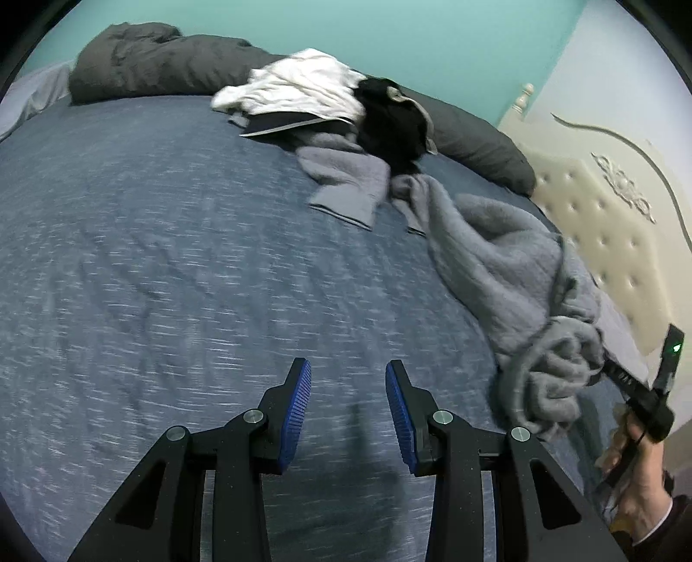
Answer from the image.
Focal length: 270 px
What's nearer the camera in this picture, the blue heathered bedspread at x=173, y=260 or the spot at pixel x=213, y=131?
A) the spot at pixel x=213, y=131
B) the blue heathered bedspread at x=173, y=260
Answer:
B
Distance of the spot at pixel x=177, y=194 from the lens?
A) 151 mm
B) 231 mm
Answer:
B
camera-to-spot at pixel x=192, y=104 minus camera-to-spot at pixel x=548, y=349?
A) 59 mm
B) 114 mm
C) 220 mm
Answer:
C
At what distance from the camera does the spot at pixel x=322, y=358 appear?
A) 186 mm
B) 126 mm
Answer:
A
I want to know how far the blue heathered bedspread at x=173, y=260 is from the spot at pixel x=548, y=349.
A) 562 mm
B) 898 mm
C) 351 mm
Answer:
C
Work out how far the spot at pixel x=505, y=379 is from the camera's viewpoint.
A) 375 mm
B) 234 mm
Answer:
B
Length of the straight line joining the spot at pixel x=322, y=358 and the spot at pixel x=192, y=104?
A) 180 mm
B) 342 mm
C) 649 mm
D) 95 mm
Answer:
C
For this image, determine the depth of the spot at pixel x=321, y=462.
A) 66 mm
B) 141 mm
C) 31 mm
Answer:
B
